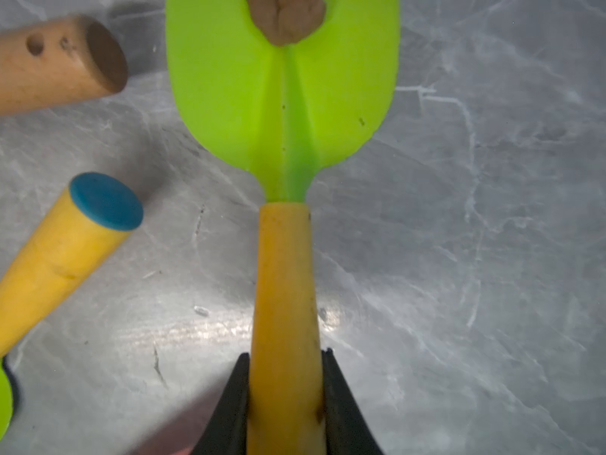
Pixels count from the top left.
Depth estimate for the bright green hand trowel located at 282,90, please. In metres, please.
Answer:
~0.078 metres
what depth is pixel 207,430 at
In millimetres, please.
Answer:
~62 millimetres
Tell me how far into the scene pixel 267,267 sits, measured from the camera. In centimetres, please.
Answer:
~7.4 centimetres
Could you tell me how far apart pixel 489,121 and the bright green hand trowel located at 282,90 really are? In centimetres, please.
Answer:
~12.4 centimetres
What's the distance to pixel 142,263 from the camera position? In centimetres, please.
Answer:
~12.4 centimetres
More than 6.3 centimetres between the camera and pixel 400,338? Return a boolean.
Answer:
True
